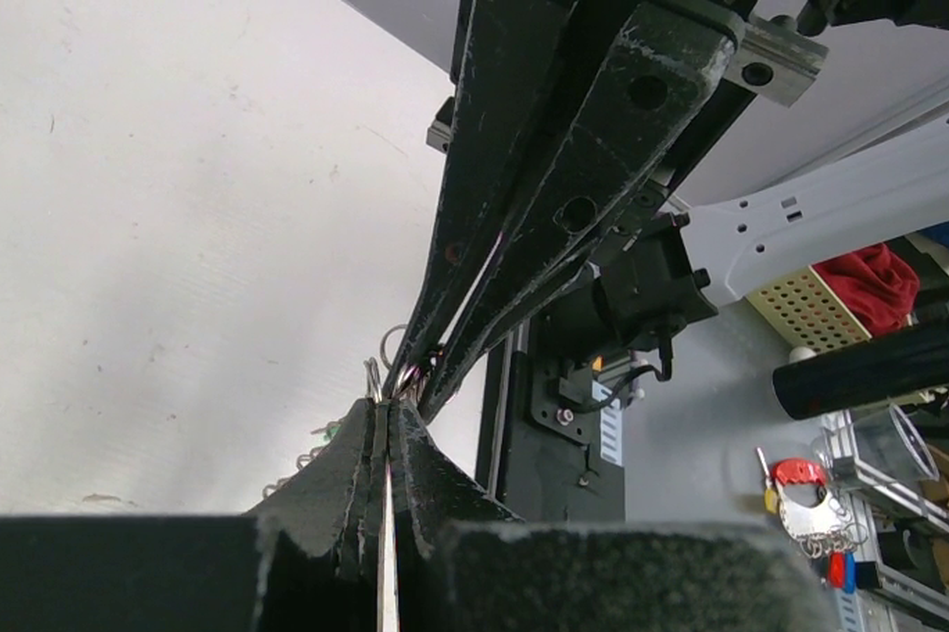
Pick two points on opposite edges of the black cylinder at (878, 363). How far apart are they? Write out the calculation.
True size ≈ 6.6 cm
Endpoints: (871, 340), (889, 398)
Size in pixels = √((889 - 871)² + (398 - 340)²) = 61 px
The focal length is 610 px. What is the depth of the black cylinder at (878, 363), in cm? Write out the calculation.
Depth = focal length · true size / size in pixels = 610 · 6.6 / 61 = 66.0 cm
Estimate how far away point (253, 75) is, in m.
0.472
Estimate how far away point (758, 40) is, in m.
0.127
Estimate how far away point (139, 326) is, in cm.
35.1
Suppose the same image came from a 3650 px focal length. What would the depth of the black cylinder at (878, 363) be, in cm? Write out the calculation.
Depth = focal length · true size / size in pixels = 3650 · 6.6 / 61 = 394.9 cm
